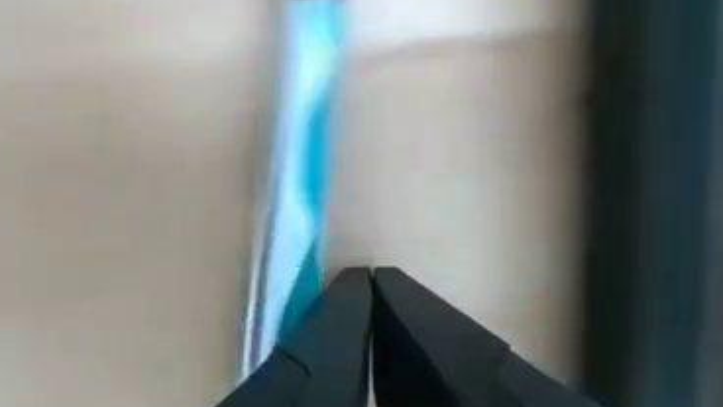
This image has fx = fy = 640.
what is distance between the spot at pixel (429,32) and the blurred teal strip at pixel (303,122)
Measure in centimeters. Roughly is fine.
3
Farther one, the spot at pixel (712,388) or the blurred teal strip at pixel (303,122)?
spot at pixel (712,388)
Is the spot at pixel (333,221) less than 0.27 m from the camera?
Yep
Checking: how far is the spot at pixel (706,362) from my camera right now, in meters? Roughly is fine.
0.15
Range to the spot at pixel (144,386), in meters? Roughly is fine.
0.10
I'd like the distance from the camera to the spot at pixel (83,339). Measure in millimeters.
92
